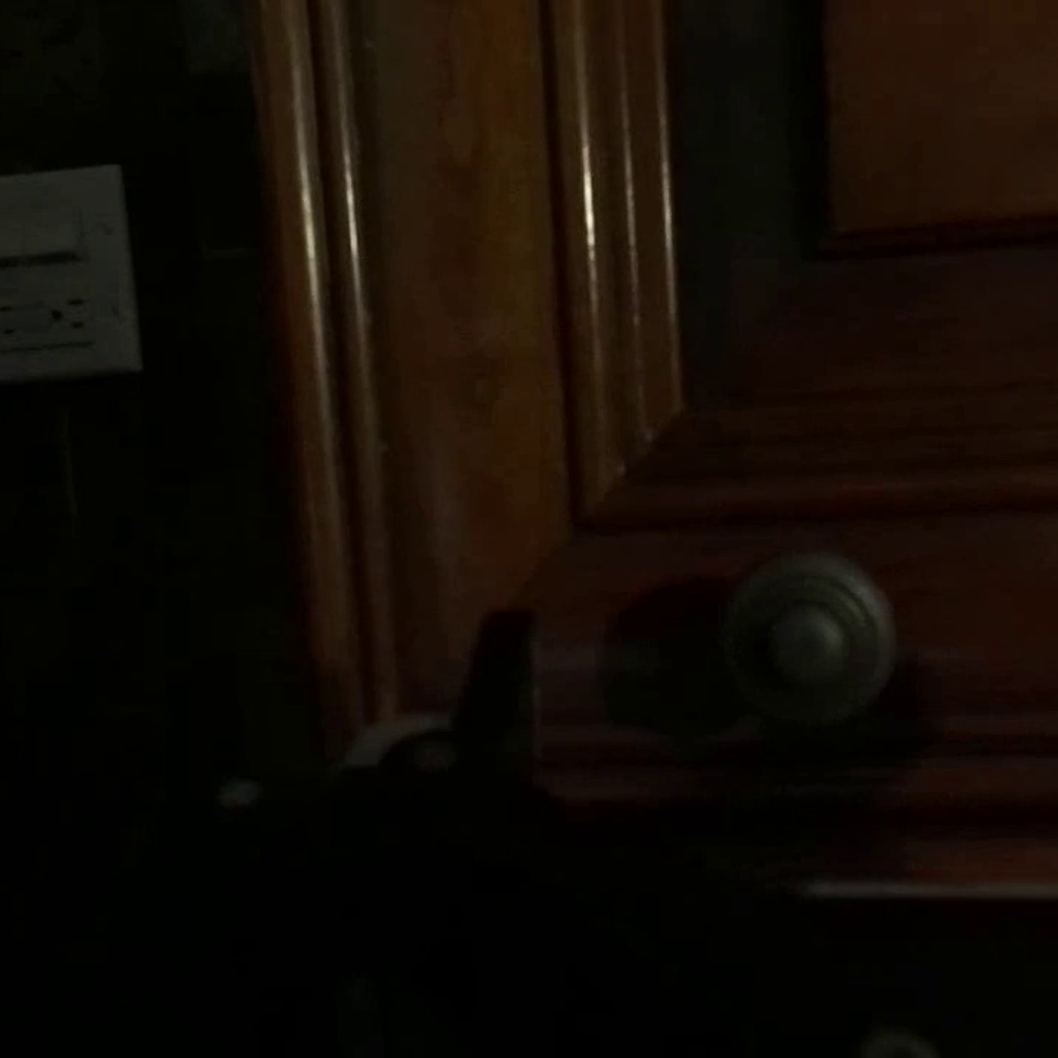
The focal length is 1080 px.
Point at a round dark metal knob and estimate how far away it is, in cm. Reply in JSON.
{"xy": [805, 614], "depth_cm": 16.6}
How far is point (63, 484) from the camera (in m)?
0.626
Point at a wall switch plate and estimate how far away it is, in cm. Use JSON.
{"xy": [34, 229], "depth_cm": 60.0}
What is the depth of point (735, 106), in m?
0.189
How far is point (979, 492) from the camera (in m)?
0.187
